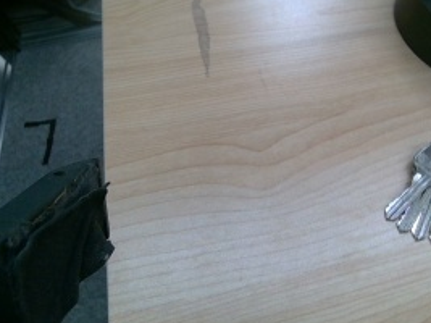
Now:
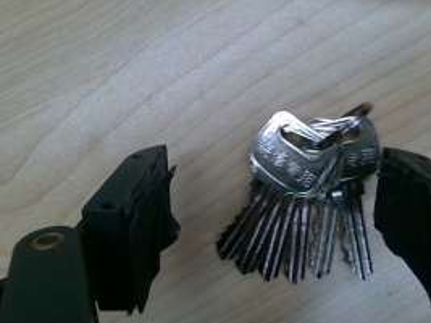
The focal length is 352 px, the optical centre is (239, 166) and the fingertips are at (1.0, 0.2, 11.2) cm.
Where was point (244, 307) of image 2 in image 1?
[399, 256]
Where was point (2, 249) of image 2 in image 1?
[245, 184]
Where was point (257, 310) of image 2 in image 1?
[410, 260]
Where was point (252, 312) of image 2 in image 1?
[406, 260]
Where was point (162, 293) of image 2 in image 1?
[340, 234]
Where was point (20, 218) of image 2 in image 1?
[262, 171]
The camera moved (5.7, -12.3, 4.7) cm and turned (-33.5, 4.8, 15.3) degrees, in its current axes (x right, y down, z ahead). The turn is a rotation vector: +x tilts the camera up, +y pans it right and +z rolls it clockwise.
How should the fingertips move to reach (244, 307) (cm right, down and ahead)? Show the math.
Match in image 1: (399, 256)
Lens distortion: small
Corrected for the turn = (399, 256) rotated by (33.5, -4.8, -15.3) degrees = (362, 2)
Disparity in y = 2 - 307 = -305 px
Pixels from centre = 2 - 166 = -164 px
Depth = (focal length * move down - pixels from centre * move ahead) / disparity = (352 * (-12.3) - (-164) * 4.7) / (-305) = (-4329.6 - (-770.8)) / (-305) = -3558.8 / (-305) = 11.7 cm
Right of the camera = (x - centre x) * depth / focal length = (244 - 239) * 11.7 / 352 = 0.2 cm
Down from the camera = (y - centre y) * depth / focal length = (307 - 166) * 11.7 / 352 = 4.7 cm
Offset = (right, down, depth) - fingertips = (0.2, 4.7, 11.7) - (1.0, 0.2, 11.2) = (-0.8, 4.5, 0.5) cm
Between the fingers? no
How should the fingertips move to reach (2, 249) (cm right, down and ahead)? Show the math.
Match in image 1: (245, 184)
Lens distortion: small
Corrected for the turn = (245, 184) rotated by (33.5, -4.8, -15.3) degrees = (188, -38)
Disparity in y = -38 - 249 = -287 px
Pixels from centre = -38 - 166 = -204 px
Depth = (focal length * move down - pixels from centre * move ahead) / disparity = (352 * (-12.3) - (-204) * 4.7) / (-287) = (-4329.6 - (-958.8)) / (-287) = -3370.8 / (-287) = 11.7 cm
Right of the camera = (x - centre x) * depth / focal length = (2 - 239) * 11.7 / 352 = -7.9 cm
Down from the camera = (y - centre y) * depth / focal length = (249 - 166) * 11.7 / 352 = 2.8 cm
Offset = (right, down, depth) - fingertips = (-7.9, 2.8, 11.7) - (1.0, 0.2, 11.2) = (-8.9, 2.6, 0.5) cm
Between the fingers? no
